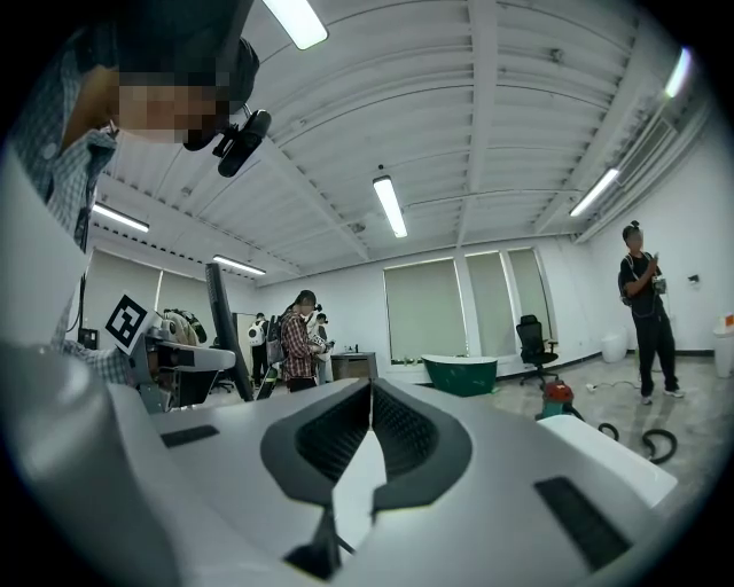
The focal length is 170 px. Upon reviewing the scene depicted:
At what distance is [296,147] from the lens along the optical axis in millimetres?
1366

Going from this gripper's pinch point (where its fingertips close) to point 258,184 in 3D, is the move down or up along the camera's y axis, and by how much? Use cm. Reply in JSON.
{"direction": "up", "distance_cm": 135.8}

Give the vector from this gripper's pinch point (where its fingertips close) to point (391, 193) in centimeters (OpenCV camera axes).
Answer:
(23.4, -110.3, 158.4)

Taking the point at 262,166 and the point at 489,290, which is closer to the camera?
the point at 262,166

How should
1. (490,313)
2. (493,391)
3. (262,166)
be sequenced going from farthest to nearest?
(490,313), (493,391), (262,166)

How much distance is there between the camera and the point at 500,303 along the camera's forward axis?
292.6 cm

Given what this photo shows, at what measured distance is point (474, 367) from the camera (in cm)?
226.5

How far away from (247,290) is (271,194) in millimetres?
3437

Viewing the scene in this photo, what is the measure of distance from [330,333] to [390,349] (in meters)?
1.375

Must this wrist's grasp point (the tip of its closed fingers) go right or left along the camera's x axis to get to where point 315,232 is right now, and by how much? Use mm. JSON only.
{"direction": "left", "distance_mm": 877}

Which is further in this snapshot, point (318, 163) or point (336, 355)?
point (336, 355)

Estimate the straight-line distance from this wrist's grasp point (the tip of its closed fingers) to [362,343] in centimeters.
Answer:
360.7

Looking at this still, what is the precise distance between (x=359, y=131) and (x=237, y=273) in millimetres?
4475

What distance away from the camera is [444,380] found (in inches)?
95.63

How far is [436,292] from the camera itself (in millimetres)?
3428

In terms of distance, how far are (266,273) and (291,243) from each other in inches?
75.32

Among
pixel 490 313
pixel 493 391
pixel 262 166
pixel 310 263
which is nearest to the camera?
pixel 262 166

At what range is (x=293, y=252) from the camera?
11.053 ft

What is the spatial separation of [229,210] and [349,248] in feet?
7.198

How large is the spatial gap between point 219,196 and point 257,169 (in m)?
0.764

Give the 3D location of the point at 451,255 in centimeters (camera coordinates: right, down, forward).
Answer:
(170.0, -76.4, 339.1)

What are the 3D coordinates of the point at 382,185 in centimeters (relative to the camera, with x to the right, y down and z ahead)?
(12.4, -108.6, 159.7)

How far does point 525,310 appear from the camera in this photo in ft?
8.789

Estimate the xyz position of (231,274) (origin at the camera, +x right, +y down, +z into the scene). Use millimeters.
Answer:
(-3693, -447, 3842)

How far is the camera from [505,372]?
2.546 m

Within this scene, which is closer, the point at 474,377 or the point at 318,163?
the point at 318,163

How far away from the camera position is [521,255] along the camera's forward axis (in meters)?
2.891
